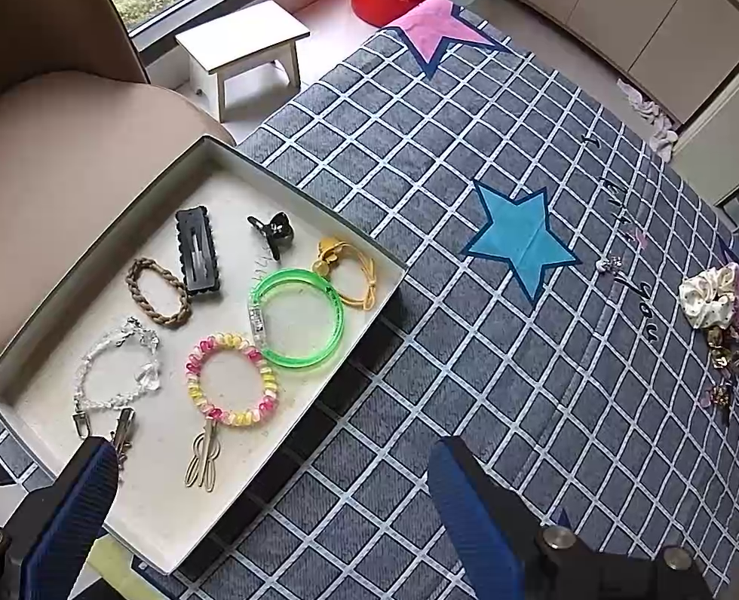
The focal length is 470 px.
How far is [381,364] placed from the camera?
1.211 ft

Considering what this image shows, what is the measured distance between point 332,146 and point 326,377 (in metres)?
0.221

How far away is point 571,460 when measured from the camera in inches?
14.80

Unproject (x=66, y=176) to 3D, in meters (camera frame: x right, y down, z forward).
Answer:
(-0.385, -0.169, 0.496)

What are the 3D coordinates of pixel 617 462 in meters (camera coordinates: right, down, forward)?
(0.248, 0.148, 0.385)

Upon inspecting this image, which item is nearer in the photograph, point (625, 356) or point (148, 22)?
point (625, 356)

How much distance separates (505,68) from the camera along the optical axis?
0.534 meters

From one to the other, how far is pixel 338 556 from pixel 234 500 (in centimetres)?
9.6

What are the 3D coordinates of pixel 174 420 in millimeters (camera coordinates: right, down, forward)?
(-144, 91, 317)

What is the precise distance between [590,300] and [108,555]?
1.602ft

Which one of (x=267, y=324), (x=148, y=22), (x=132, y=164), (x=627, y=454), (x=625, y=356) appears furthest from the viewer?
(x=148, y=22)

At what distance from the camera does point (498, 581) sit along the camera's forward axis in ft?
0.264

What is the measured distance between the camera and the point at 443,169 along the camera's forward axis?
44.8 centimetres

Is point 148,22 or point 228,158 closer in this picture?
point 228,158

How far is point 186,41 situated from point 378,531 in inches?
42.95

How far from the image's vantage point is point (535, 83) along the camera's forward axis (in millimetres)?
537

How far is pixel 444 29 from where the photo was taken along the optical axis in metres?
0.539

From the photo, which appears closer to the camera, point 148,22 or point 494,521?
point 494,521

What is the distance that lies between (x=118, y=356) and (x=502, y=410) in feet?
1.045

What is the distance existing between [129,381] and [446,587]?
303 mm

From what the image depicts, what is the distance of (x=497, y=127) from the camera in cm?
48.5

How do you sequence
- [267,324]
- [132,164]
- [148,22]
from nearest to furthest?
1. [267,324]
2. [132,164]
3. [148,22]

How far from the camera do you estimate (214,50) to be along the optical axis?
3.051ft
